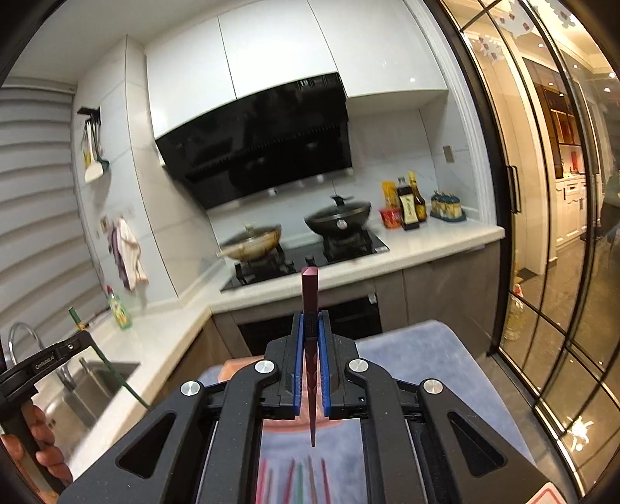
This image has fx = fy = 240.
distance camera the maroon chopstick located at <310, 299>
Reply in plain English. Close to 103 millimeters.
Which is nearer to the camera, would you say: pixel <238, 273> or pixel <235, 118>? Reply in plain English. Going with pixel <235, 118>.
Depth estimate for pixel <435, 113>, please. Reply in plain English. That's 1023 millimeters.
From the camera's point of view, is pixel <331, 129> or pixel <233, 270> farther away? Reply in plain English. pixel <233, 270>
